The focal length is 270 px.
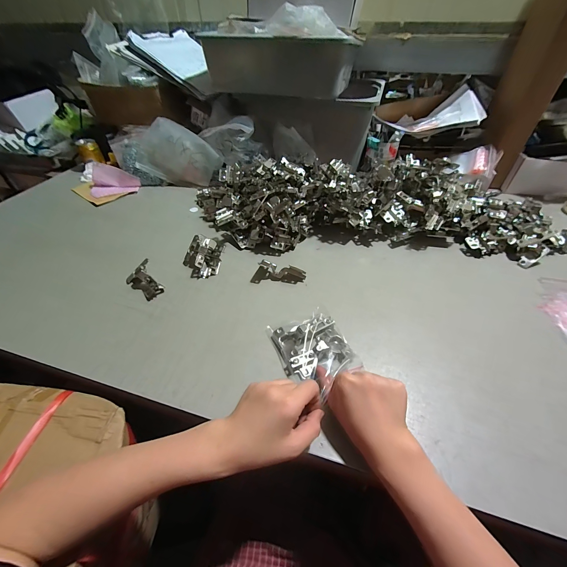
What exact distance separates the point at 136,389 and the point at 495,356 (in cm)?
55.4

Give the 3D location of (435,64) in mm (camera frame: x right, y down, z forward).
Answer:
(447, -646, 804)

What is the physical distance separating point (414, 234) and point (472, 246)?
0.120 meters

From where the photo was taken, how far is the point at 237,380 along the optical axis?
1.375 feet

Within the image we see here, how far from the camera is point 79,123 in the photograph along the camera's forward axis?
108.6cm

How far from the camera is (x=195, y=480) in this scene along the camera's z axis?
0.282 metres

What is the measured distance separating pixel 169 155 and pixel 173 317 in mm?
553

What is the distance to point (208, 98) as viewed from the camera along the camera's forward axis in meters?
0.759

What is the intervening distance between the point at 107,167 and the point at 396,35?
36.28 inches

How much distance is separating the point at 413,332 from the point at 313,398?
0.228 meters

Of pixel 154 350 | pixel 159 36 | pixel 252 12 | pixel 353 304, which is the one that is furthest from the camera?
pixel 159 36

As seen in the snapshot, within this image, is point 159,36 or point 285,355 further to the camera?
point 159,36

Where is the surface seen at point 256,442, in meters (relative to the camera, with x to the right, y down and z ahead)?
(-0.029, 0.169, 0.290)

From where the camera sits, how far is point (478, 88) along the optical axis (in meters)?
0.920

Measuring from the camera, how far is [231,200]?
25.40 inches

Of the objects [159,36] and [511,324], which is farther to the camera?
[159,36]

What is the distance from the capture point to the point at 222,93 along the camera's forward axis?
760mm

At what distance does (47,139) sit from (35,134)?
39 mm

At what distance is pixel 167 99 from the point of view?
815mm

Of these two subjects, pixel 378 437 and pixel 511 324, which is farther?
pixel 511 324

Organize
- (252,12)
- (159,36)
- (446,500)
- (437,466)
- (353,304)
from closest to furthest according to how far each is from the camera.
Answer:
(446,500), (437,466), (353,304), (252,12), (159,36)

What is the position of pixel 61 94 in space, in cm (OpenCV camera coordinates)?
(-88.7, -75.7, 109.1)

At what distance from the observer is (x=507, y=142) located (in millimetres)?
726
